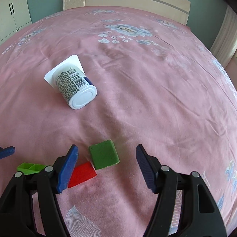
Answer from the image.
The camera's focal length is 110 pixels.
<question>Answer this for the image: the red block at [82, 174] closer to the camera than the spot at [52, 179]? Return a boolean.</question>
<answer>False</answer>
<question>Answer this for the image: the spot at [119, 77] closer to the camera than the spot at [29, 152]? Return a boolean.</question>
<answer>False</answer>
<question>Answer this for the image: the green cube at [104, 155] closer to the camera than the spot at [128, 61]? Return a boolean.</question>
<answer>True</answer>
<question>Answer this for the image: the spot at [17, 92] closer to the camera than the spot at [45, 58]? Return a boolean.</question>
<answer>True</answer>
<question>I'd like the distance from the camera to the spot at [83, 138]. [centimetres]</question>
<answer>15.0</answer>
